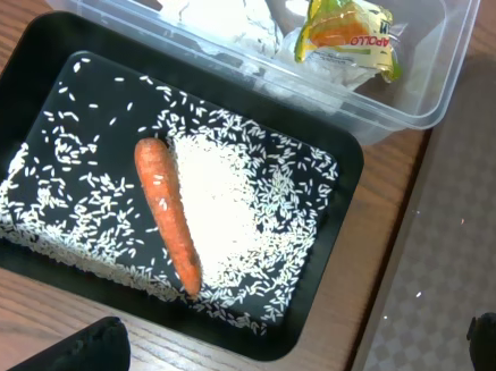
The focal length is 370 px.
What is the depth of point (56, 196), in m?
0.295
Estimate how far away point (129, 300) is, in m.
0.288
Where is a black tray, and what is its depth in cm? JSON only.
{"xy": [60, 34], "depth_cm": 28.7}
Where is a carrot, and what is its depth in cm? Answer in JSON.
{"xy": [156, 170], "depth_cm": 28.2}
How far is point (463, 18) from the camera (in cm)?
25.8
